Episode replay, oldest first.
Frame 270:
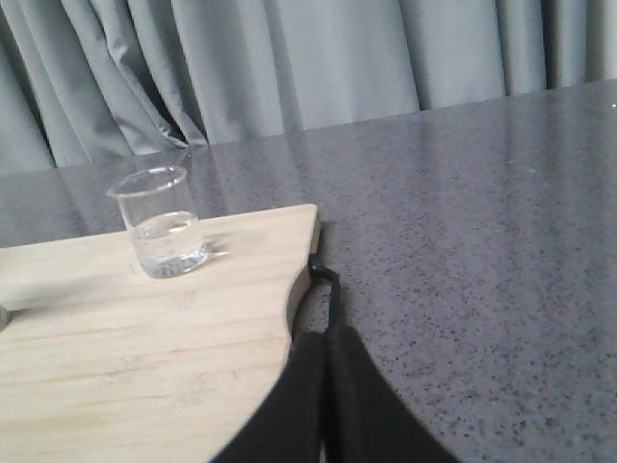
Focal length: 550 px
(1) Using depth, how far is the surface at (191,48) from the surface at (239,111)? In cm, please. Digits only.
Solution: 10.0
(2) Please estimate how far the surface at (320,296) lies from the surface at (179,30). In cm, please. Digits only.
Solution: 49.5
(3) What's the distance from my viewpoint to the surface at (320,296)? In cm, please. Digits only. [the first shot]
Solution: 33.6
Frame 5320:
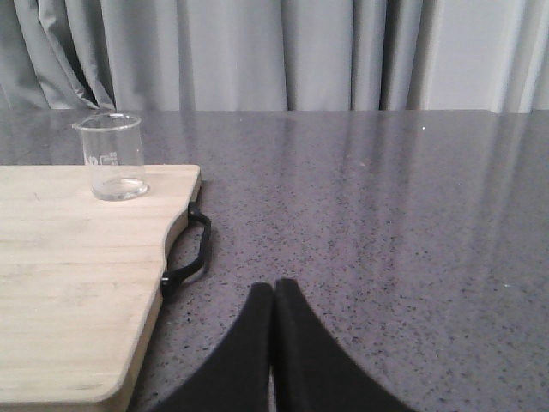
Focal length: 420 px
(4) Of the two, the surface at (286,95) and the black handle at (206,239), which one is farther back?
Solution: surface at (286,95)
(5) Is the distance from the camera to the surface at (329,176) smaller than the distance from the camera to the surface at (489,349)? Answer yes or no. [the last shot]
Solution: No
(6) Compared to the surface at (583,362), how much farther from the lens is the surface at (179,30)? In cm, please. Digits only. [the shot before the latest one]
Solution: 45.7
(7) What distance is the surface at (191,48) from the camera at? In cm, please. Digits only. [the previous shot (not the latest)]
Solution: 70.2
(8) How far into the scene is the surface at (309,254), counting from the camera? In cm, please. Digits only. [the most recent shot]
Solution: 30.1
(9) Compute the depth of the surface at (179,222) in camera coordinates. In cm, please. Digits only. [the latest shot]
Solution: 31.8
